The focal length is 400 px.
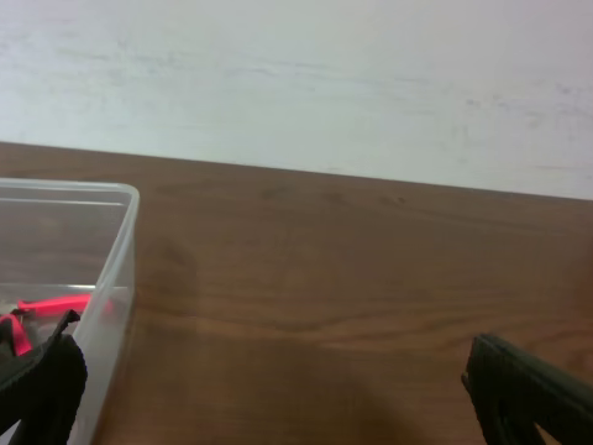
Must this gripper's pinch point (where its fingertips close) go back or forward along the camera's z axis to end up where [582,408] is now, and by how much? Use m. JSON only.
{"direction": "back", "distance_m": 0.028}

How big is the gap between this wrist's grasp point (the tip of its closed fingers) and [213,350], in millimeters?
228

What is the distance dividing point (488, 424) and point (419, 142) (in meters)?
0.564

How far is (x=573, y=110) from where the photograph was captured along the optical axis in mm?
593

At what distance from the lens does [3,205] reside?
302mm

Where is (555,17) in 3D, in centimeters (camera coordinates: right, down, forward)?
(33.1, -26.2, 53.0)

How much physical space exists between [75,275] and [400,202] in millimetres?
421

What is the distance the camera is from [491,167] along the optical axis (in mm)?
634

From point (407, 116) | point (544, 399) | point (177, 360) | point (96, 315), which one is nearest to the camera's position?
point (544, 399)

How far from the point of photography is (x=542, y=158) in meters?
0.629

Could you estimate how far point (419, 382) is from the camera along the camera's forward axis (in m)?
0.307

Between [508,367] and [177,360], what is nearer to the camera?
[508,367]

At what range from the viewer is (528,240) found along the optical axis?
525 millimetres

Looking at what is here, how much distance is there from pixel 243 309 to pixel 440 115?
1.371 ft

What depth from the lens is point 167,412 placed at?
25.7cm

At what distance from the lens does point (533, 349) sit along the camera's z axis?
355mm

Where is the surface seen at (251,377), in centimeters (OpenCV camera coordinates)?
(-3.3, 11.3, 29.0)

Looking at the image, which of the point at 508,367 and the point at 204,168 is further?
the point at 204,168

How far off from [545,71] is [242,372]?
56.3 cm

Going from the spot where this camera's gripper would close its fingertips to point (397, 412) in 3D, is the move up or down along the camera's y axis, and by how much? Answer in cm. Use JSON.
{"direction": "down", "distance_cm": 9.7}

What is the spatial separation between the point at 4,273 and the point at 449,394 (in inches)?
14.97

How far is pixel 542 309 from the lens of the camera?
0.405m

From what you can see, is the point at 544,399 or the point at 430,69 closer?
the point at 544,399

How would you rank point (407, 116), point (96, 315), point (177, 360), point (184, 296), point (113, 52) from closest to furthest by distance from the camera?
point (96, 315)
point (177, 360)
point (184, 296)
point (113, 52)
point (407, 116)

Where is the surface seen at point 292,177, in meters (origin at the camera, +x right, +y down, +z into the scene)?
(-0.007, -0.068, 0.603)

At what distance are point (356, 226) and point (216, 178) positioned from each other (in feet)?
0.692

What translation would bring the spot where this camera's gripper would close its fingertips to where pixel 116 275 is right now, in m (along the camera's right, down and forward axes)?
(-0.095, -0.005, 0.125)
